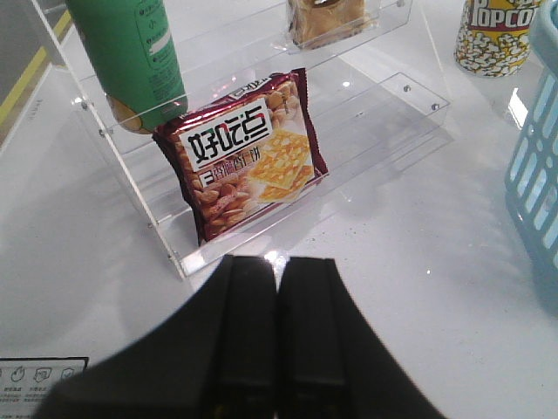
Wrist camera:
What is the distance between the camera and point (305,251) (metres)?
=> The camera is 0.41 metres from point (305,251).
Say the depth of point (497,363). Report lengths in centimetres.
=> 33 centimetres.
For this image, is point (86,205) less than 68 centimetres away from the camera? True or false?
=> True
